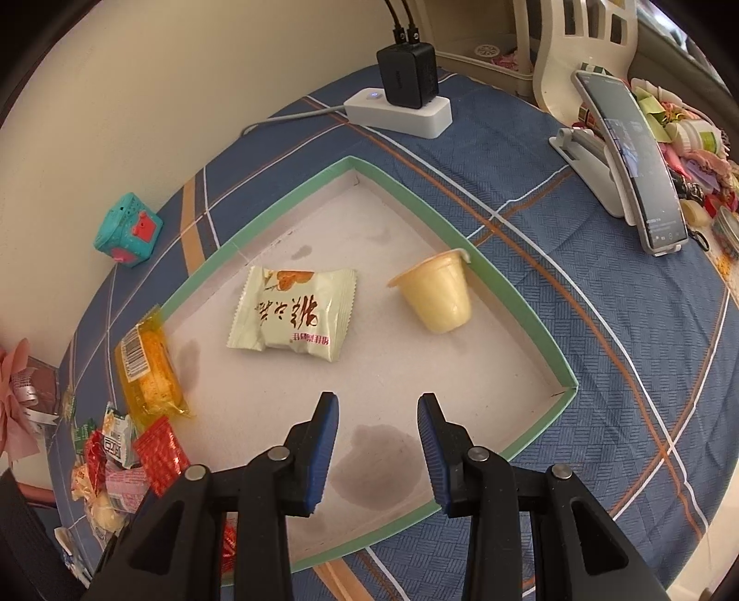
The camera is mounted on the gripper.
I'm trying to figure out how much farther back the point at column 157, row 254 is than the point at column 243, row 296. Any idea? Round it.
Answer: 9 cm
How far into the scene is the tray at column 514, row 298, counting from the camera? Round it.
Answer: 14 cm
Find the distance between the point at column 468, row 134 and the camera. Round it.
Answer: 22 cm
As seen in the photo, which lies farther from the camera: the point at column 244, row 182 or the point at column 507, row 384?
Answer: the point at column 244, row 182
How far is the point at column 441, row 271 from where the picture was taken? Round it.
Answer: 14 cm
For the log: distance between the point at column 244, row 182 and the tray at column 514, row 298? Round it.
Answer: 30 cm
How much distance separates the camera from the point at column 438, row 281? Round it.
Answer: 14 cm
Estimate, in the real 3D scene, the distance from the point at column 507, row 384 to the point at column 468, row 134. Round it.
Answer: 24 cm
